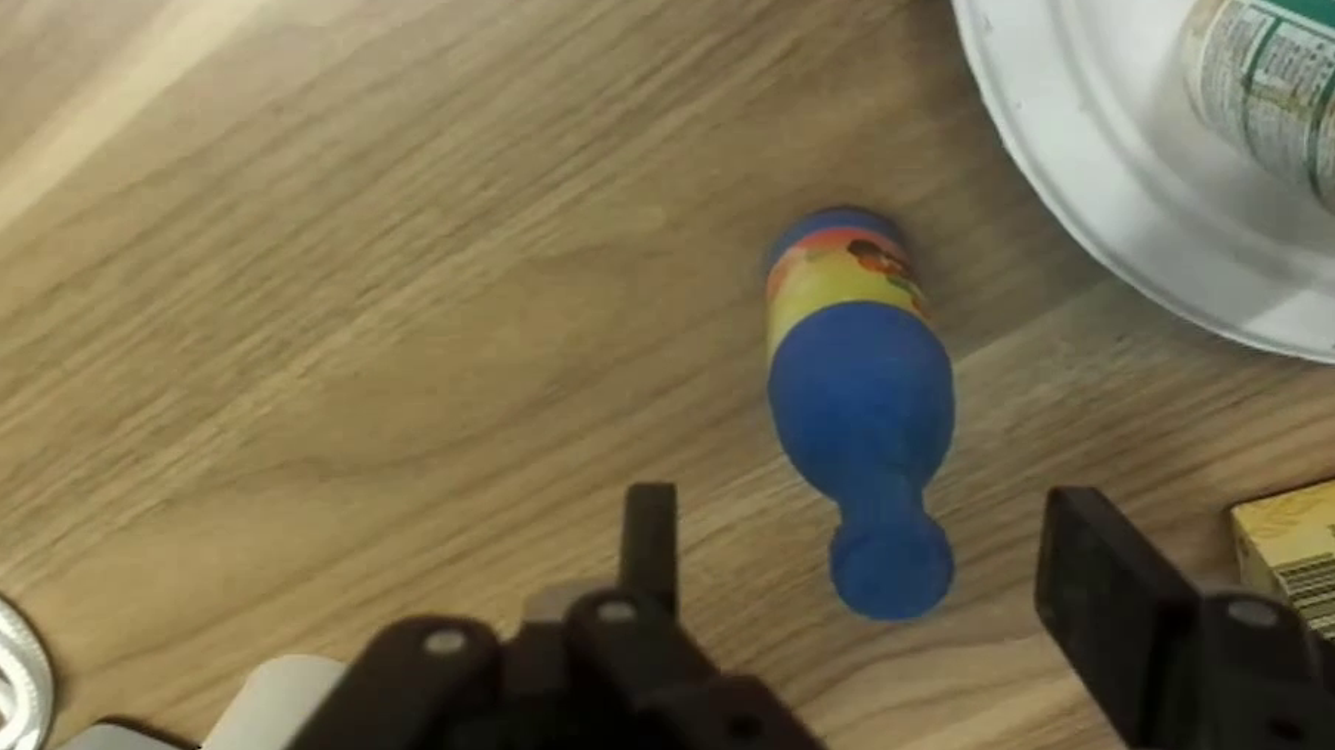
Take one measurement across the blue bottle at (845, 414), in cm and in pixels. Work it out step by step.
Real span ~ 3.0 cm
Opposite edges: (772, 416), (955, 412)
Apparent span = sqrt((955 - 772)**2 + (416 - 412)**2) = 183 px
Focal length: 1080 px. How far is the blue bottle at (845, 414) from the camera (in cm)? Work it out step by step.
Depth = focal length * real span / apparent span = 1080 * 3.0 / 183 = 17.7 cm
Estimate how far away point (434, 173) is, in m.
0.239
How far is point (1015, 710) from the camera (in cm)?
30.9
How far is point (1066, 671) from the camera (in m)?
0.300
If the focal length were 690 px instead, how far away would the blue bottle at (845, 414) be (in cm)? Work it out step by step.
Depth = focal length * real span / apparent span = 690 * 3.0 / 183 = 11.3 cm
